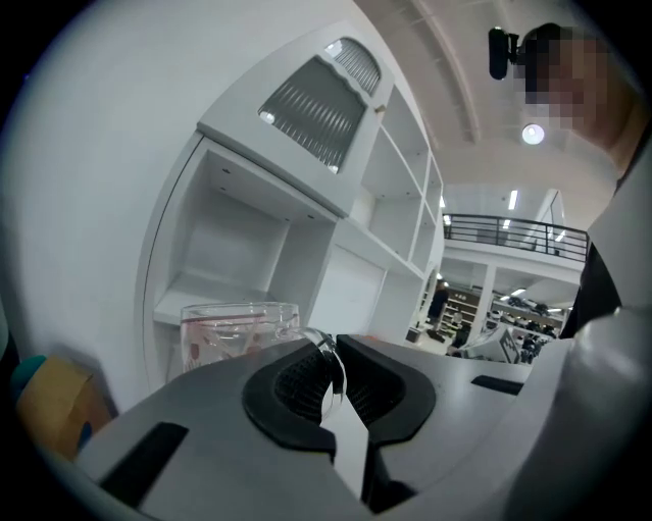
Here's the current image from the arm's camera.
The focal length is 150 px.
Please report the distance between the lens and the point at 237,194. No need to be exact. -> Approximately 0.33 meters.
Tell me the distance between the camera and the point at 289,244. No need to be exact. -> 0.46 meters, roughly.
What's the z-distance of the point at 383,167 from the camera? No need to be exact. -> 0.52 meters from the camera.
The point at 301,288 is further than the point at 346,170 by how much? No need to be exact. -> My estimate is 0.06 meters.
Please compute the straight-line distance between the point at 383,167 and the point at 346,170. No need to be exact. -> Just about 0.34 meters.
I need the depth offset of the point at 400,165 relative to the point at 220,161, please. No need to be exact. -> That's about 0.29 meters.
